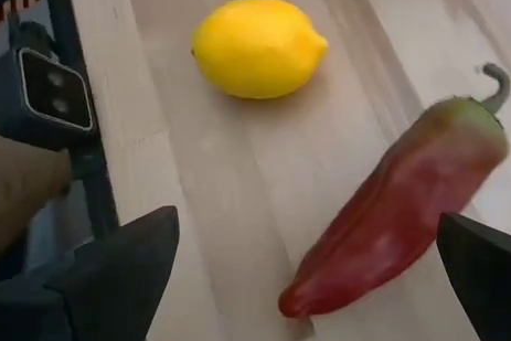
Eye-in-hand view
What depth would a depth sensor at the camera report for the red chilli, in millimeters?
149 millimetres
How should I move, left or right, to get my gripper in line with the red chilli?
Right
